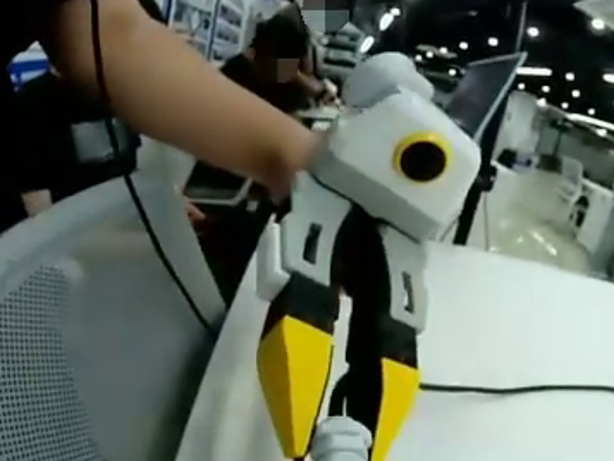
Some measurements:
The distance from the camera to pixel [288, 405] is 4 inches.
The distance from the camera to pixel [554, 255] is 125 inches.
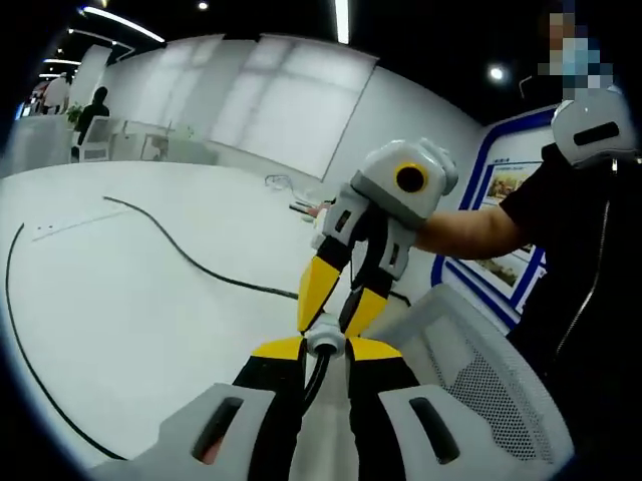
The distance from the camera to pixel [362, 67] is 78 inches.
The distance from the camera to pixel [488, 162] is 68 inches.
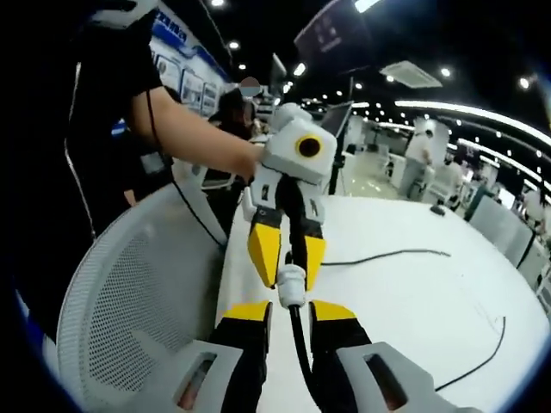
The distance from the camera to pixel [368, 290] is 11 inches.
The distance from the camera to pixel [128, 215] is 8 inches.
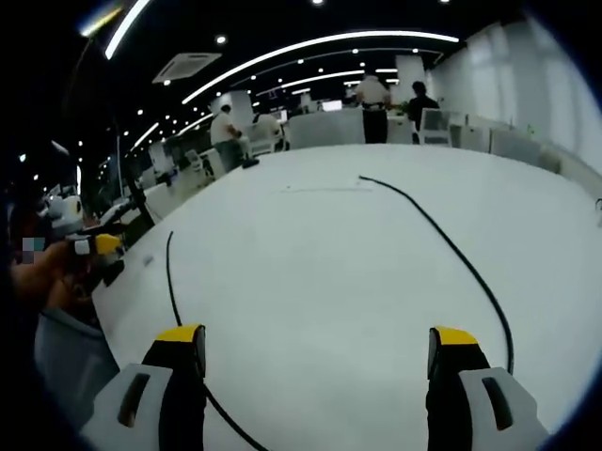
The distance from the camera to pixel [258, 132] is 126 inches.
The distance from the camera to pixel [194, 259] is 14 inches.
